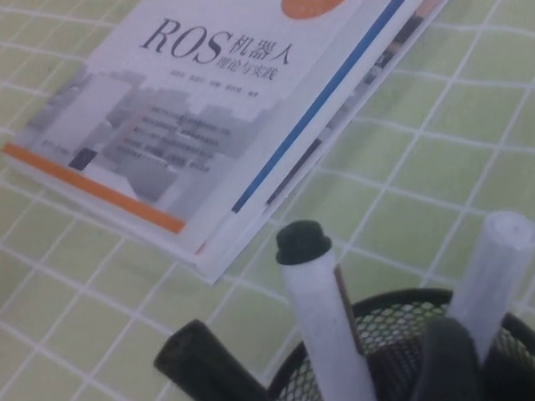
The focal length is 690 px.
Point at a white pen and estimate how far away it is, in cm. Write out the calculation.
Position in the image: (305, 256)
Opposite edges: (310, 359), (359, 344)
Apparent span = √((359 − 310)² + (359 − 344)²) = 51 px
Real span ≈ 1.4 cm
Distance from the camera = focal length × real span / apparent span = 690 × 1.4 / 51 = 18.9 cm
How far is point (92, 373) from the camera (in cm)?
36.9
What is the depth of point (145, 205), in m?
0.373
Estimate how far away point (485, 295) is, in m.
0.173
